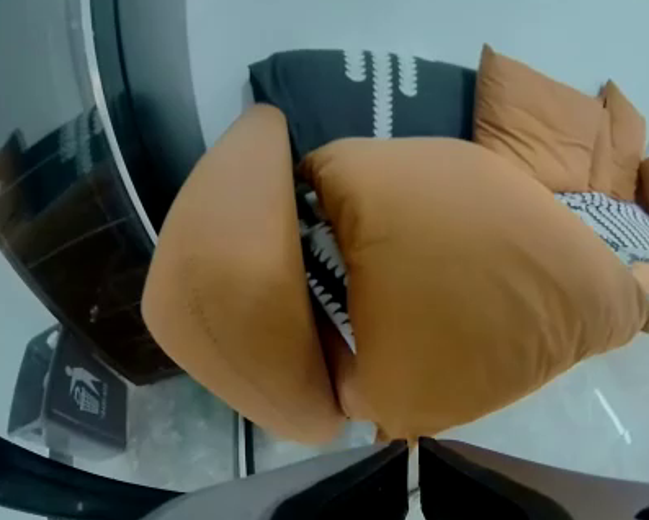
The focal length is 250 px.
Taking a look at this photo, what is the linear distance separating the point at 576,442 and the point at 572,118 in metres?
0.969

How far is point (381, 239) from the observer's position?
7.95 inches

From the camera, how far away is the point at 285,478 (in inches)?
2.56

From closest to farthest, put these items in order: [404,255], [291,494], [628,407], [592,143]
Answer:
[291,494]
[404,255]
[628,407]
[592,143]

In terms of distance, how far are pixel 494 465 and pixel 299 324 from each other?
0.478 ft

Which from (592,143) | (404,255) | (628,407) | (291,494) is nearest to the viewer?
(291,494)

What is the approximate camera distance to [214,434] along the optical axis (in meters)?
0.502

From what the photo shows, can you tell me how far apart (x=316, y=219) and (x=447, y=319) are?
11.78 inches

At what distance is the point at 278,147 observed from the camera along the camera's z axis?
0.337m

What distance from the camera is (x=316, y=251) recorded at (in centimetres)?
34.6

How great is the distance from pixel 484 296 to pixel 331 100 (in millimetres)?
587

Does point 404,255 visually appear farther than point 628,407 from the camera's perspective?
No

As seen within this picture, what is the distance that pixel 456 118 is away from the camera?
0.602 meters

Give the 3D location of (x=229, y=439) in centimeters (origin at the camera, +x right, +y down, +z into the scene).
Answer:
(-24.5, 38.9, 48.9)

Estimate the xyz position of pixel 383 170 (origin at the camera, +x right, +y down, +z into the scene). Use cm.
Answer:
(5.8, -9.6, 25.9)

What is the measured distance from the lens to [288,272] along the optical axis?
167 millimetres

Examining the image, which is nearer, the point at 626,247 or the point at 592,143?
the point at 626,247

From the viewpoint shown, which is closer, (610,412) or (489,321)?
(489,321)

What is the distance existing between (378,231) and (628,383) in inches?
40.09

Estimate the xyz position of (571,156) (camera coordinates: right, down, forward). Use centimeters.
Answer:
(69.7, -37.4, 51.0)

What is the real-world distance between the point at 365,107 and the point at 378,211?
494 millimetres

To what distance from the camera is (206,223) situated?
0.520 feet

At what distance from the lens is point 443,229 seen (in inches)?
7.26
